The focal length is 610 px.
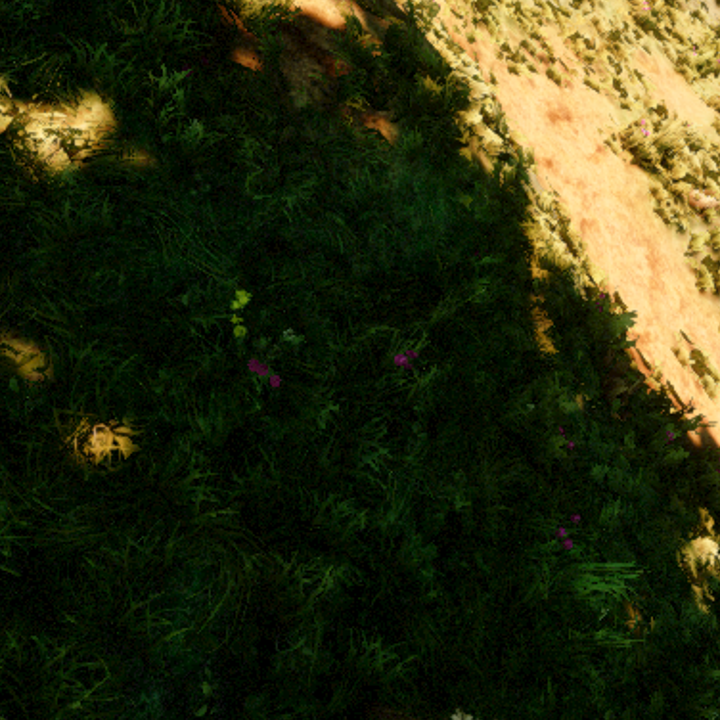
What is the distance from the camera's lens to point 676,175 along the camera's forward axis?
26.1ft

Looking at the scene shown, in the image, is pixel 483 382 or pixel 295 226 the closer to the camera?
pixel 295 226

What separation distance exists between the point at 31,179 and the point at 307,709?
2.19m

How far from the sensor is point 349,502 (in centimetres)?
242

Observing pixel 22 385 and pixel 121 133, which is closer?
pixel 22 385

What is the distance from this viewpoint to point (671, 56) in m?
9.51

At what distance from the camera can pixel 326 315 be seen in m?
2.73

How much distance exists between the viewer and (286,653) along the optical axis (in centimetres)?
214

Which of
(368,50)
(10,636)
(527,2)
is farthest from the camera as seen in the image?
(527,2)

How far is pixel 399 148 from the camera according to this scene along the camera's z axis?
10.2 ft

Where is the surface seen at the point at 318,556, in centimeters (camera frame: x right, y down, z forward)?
(-15, 70, 230)

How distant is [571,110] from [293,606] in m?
7.30

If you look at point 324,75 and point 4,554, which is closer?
point 4,554

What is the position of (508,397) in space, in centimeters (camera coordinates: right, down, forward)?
(81, 19, 338)

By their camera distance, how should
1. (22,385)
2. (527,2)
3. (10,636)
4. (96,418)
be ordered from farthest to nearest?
(527,2) → (96,418) → (22,385) → (10,636)

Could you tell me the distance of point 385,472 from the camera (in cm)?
257

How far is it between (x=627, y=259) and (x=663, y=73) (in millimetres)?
4418

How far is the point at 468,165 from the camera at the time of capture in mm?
3717

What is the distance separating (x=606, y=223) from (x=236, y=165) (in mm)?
5396

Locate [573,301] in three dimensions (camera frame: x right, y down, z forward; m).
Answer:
(1.52, -0.43, 4.38)

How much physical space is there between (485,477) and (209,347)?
1.40m

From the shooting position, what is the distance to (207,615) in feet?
6.91

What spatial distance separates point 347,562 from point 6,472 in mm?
1201
